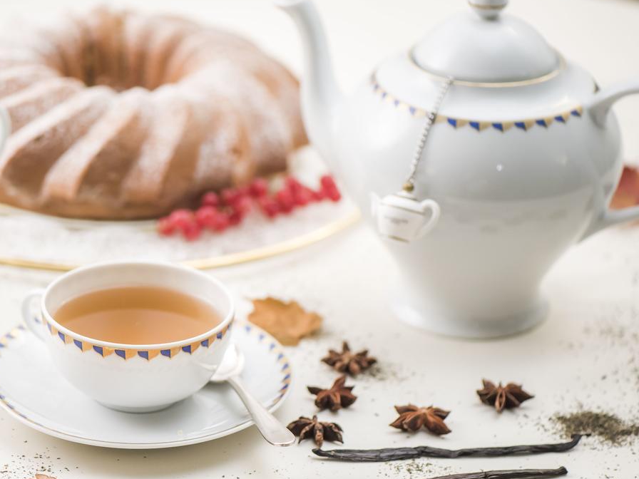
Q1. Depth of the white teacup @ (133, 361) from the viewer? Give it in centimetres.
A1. 80.7 cm.

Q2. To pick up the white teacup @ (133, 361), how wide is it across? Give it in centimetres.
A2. 10.2 cm.

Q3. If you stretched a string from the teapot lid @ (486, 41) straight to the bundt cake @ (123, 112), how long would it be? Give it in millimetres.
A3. 282 mm.

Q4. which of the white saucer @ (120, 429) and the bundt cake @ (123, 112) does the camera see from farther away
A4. The bundt cake.

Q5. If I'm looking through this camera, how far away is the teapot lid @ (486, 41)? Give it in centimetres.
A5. 89.8 cm.

